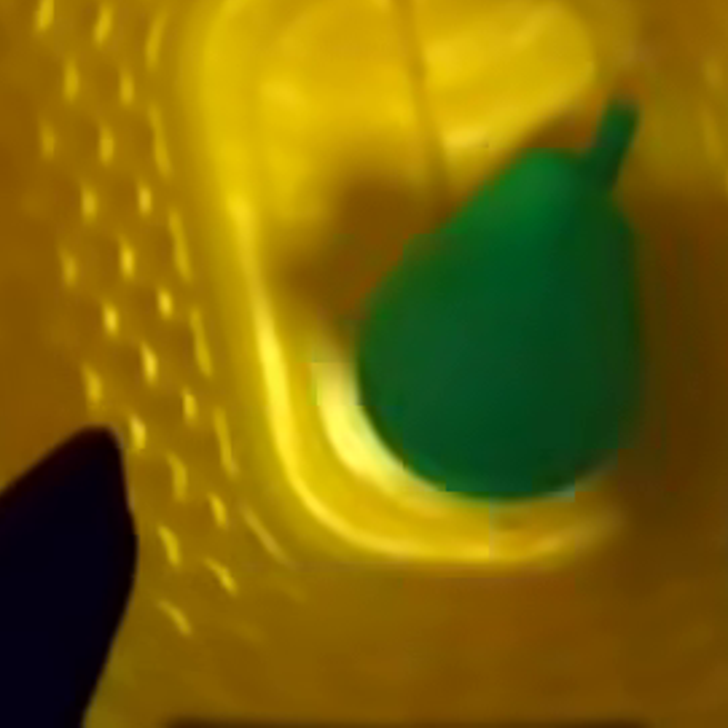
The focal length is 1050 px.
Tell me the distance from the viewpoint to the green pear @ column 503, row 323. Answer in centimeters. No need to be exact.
25 cm
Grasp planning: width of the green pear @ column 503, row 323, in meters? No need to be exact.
0.07 m
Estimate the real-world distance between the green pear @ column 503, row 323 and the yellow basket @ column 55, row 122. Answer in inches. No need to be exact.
5 in
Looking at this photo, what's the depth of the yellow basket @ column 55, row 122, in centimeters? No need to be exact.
22 cm
